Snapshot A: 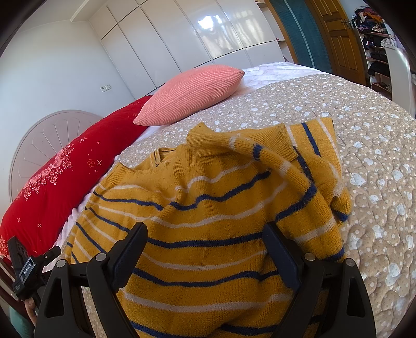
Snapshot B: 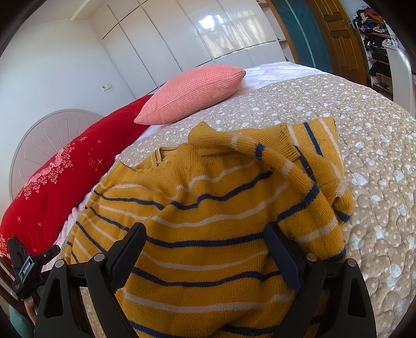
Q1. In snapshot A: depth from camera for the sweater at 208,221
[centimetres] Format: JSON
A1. {"result_cm": 13.3}

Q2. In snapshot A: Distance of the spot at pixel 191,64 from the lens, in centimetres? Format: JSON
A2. {"result_cm": 152.2}

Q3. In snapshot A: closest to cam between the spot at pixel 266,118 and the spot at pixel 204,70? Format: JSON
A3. {"result": "spot at pixel 266,118"}

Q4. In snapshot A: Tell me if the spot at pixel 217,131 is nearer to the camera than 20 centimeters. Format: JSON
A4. {"result": false}

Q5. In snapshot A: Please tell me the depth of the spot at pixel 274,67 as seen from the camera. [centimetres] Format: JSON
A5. {"result_cm": 66.4}

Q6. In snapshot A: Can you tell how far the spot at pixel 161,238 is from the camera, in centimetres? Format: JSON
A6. {"result_cm": 13.7}

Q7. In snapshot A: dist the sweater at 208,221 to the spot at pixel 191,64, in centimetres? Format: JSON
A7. {"result_cm": 195.6}

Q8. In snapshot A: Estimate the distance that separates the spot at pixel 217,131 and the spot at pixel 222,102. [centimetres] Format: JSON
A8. {"result_cm": 18.8}

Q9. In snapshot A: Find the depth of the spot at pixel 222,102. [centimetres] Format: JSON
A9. {"result_cm": 44.8}

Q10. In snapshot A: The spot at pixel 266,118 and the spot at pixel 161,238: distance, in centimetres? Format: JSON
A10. {"result_cm": 25.8}

